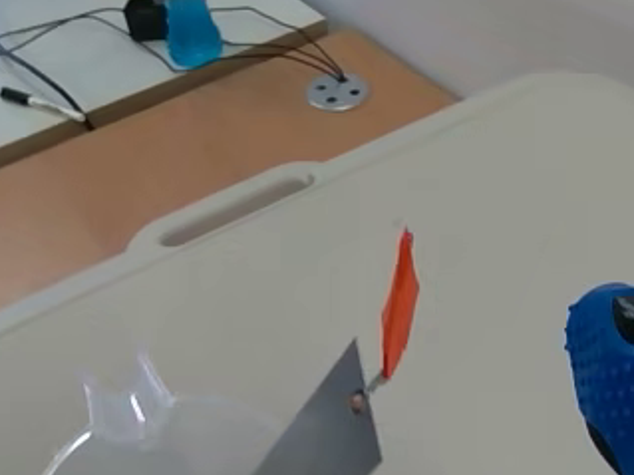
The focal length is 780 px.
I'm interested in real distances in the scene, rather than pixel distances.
What's the as-the-crow-flies distance from the point at x=424, y=38 to the point at x=90, y=436?
759 mm
Estimate the camera's range to the point at x=30, y=14.
1136 mm
Hey, which is nearer the camera, the point at x=90, y=436 or the point at x=120, y=146?
the point at x=90, y=436
